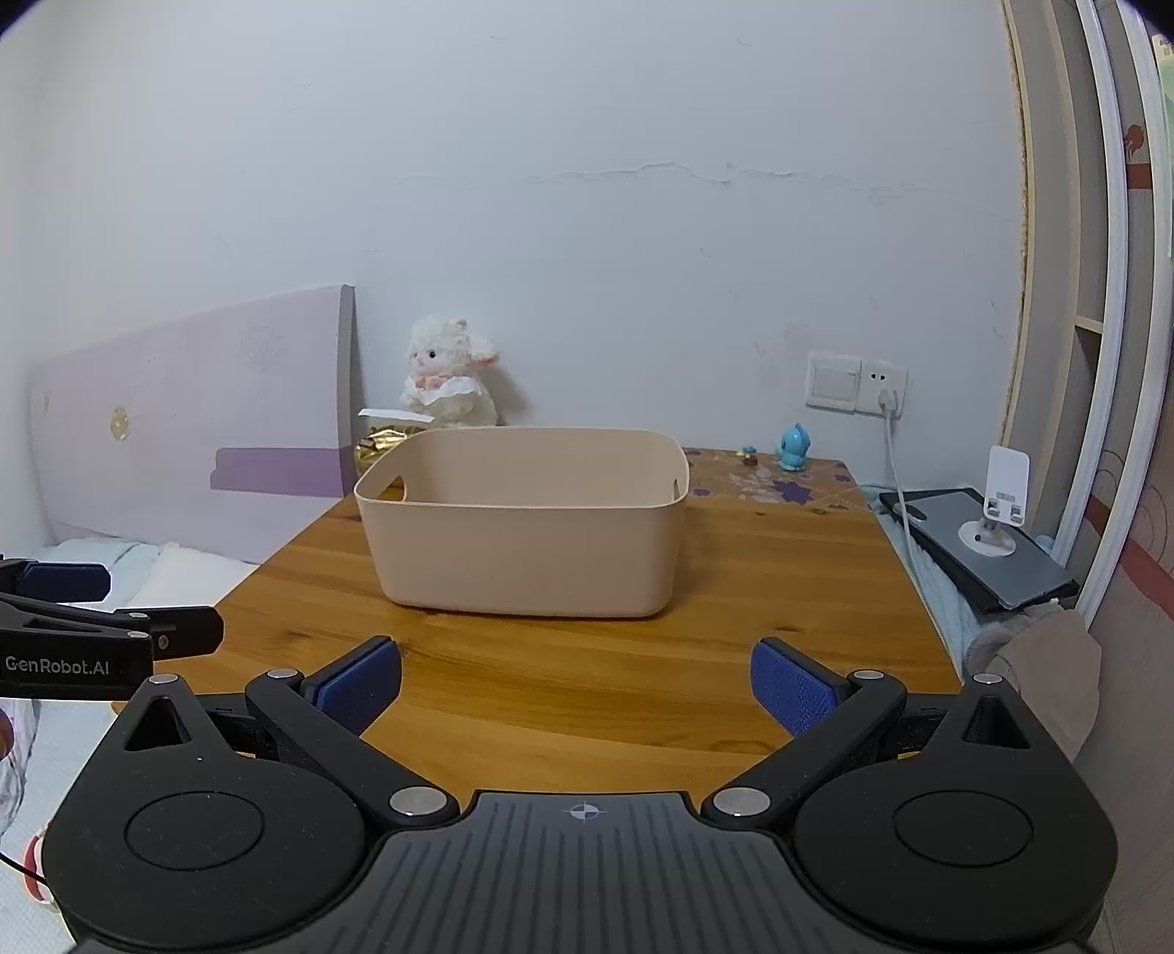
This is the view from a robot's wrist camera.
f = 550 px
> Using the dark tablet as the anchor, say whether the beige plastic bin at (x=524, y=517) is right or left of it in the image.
Left
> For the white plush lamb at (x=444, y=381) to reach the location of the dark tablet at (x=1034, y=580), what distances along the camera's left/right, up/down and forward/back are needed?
0.852 m right, then 0.299 m down, then 0.243 m back
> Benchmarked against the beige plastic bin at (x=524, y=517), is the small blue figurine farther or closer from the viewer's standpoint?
Farther
